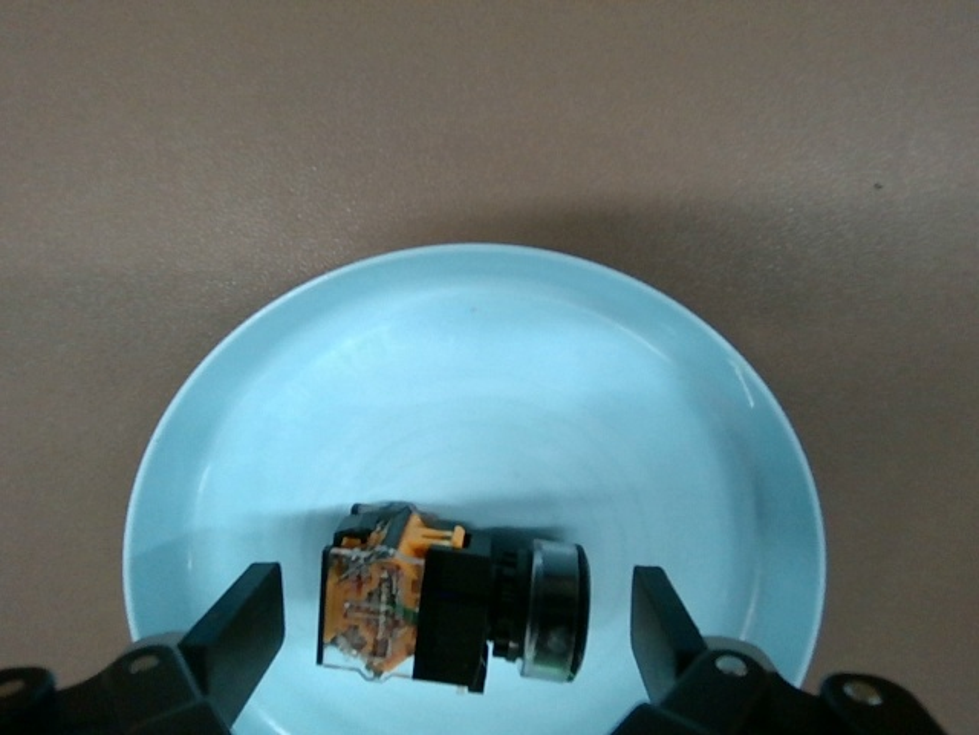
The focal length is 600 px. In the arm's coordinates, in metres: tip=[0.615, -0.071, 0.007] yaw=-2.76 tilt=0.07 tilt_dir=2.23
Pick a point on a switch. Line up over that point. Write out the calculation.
Switch: pixel (453, 613)
Going straight down, the gripper lands at: (457, 598)
Error right in the picture ~ 0.000 m
Error up in the picture ~ 0.006 m, after correcting for the viewing angle (in raw pixels, the point is below the landing spot)
Picture right, in the arm's axes = (cos(yaw), sin(yaw)) = (cos(-2.76), sin(-2.76)) = (-0.928, -0.372)
Picture up, in the arm's axes = (-sin(yaw), cos(yaw)) = (0.372, -0.928)
Move = error right * picture right + error up * picture up = 0.000 * (-0.928, -0.372) + 0.006 * (0.372, -0.928) = (0.002, -0.006) m
New position = tip + move = (0.615, -0.071) + (0.002, -0.006) = (0.617, -0.077) m
Distance to move = sqrt(0.002**2 + (-0.006)**2) = 0.006 m
Lined up before the move (within 0.02 m)? 0.006 < 0.02, so yes
